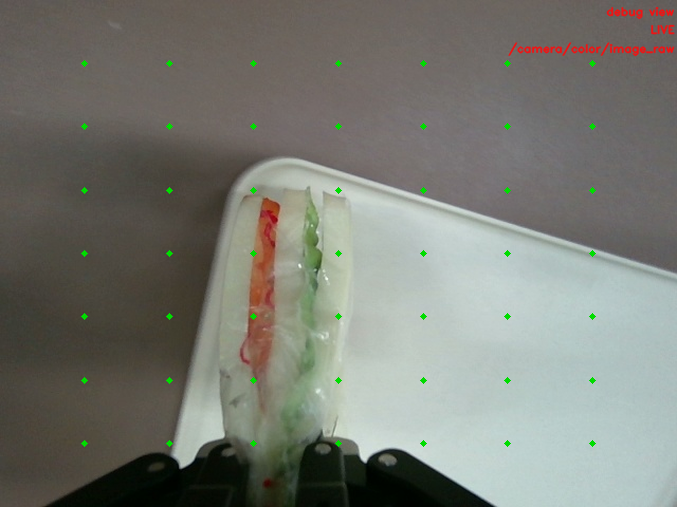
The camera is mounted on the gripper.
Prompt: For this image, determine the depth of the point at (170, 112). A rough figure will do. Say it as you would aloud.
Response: twenty-three centimetres

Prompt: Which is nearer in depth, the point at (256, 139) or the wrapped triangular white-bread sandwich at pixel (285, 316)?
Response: the wrapped triangular white-bread sandwich at pixel (285, 316)

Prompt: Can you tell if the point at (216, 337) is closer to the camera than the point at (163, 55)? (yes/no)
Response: no

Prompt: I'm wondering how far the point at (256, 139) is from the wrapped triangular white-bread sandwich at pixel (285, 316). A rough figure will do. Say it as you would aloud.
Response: thirteen centimetres

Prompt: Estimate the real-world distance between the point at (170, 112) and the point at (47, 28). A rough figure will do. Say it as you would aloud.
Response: seven centimetres

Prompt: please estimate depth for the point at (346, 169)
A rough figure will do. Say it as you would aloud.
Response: twenty-four centimetres

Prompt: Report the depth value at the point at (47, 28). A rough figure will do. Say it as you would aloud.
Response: twenty-one centimetres

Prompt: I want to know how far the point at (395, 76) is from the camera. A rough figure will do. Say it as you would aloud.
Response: twenty-three centimetres

